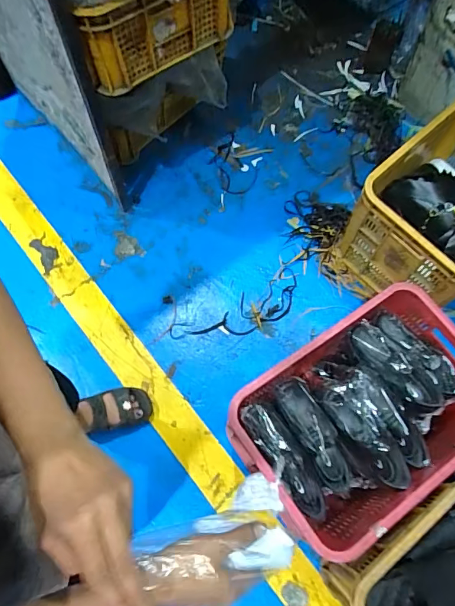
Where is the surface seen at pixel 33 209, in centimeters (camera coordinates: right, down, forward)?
(-58.7, -28.2, 133.9)

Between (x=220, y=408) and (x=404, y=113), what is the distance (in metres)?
1.230

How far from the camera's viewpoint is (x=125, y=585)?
0.282 m

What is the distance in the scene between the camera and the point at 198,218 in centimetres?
138.5

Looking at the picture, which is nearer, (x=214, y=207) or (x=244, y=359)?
(x=244, y=359)

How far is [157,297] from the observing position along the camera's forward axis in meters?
1.261

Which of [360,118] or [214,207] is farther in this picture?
[360,118]

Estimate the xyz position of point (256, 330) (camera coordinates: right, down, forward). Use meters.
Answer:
(0.085, 0.082, 1.232)

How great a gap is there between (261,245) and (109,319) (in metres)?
0.508

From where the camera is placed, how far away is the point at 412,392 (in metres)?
0.935

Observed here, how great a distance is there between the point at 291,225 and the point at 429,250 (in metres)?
0.455

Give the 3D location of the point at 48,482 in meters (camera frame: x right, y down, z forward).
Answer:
(-0.125, 0.126, 0.302)

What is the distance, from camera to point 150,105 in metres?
1.169

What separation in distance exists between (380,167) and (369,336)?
1.477 ft

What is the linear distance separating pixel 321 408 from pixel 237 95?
131.8 centimetres

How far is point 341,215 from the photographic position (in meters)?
1.360

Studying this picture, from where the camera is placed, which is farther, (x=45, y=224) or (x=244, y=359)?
(x=45, y=224)

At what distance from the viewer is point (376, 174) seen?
1.097 m

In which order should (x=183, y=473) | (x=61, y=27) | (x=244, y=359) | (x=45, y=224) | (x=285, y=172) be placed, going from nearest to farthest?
(x=61, y=27) → (x=183, y=473) → (x=244, y=359) → (x=45, y=224) → (x=285, y=172)

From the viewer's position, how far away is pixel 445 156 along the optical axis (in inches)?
54.42

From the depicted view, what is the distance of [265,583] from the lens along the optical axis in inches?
39.15

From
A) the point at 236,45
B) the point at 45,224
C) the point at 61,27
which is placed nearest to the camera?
the point at 61,27

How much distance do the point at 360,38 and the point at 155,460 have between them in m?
1.670
